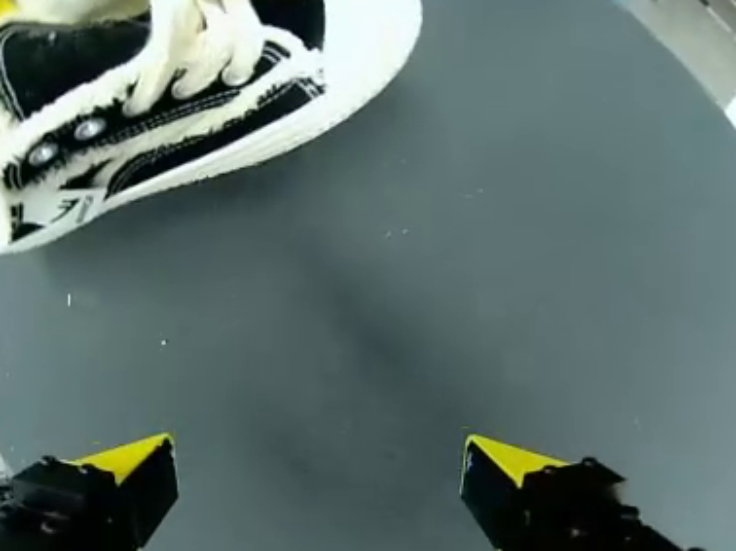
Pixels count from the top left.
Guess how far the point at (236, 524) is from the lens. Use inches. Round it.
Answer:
8 inches
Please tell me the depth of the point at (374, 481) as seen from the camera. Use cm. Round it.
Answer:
20 centimeters
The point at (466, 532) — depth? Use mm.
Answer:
197 millimeters
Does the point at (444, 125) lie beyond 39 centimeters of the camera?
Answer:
no
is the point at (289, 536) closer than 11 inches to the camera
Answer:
yes
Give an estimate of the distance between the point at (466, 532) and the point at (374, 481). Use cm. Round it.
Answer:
6 centimeters
